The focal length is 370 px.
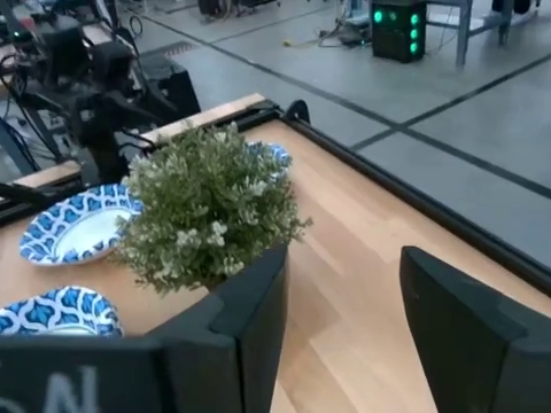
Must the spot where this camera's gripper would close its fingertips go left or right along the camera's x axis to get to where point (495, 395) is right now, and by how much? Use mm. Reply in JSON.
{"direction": "right", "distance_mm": 18}

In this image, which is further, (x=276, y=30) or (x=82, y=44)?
(x=276, y=30)

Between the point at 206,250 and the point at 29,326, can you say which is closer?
the point at 206,250

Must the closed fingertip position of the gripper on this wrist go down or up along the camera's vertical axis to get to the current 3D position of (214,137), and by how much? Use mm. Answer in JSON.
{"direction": "up", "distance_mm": 85}

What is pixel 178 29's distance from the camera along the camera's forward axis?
5084 mm

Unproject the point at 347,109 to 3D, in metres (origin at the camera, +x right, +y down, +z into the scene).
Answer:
(0.513, -0.689, 2.612)

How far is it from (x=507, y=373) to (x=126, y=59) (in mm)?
652

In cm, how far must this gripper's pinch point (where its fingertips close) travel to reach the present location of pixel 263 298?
3.8

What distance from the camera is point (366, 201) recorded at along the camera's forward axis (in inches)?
22.45

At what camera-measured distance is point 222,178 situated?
34.3 centimetres

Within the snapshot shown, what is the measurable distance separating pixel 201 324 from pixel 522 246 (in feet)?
5.55

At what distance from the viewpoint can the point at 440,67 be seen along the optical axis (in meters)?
2.91

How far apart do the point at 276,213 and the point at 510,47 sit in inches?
139.70

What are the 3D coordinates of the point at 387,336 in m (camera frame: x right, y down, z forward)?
(0.119, 0.138, 0.386)

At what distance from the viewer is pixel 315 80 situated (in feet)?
10.32

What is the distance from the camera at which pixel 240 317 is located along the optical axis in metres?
0.07

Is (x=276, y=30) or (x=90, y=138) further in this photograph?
(x=276, y=30)

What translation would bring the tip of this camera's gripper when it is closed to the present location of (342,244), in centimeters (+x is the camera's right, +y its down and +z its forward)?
(7.3, 3.5, 39.9)

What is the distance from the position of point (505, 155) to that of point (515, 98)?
0.73 metres

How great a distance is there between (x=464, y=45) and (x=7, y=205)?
122.35 inches

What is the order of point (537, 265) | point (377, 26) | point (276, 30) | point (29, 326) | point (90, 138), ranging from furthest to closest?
point (276, 30)
point (377, 26)
point (90, 138)
point (29, 326)
point (537, 265)

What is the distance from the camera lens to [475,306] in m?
0.07

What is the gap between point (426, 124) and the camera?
2.27 metres

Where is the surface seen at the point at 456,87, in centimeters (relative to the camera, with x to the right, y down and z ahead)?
(131.1, -86.1, 258.3)

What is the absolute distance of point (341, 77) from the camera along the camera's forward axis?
311.5 centimetres

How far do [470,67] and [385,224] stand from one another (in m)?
2.90

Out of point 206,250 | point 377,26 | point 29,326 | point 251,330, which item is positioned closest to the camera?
point 251,330
